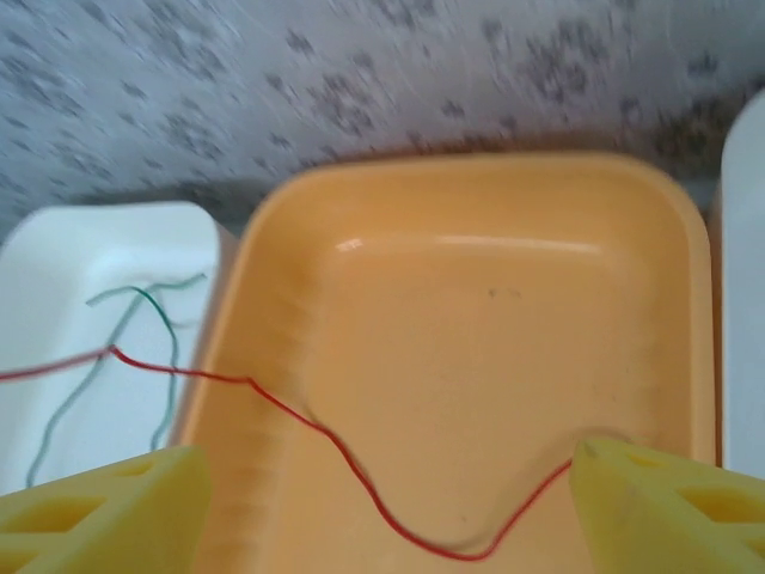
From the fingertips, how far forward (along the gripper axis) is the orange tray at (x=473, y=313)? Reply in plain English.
Roughly 18.4 cm ahead of the tips.
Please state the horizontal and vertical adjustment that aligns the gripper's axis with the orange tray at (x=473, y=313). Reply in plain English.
It's 5.5 cm to the right and 6.5 cm down.
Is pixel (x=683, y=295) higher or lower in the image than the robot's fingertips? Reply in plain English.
Pixel (x=683, y=295) is higher in the image.
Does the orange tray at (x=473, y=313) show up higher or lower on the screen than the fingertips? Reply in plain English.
In the 2D image, the orange tray at (x=473, y=313) appears higher than the fingertips.
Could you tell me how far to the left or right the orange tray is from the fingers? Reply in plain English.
Best guess: 5.5 cm to the right.
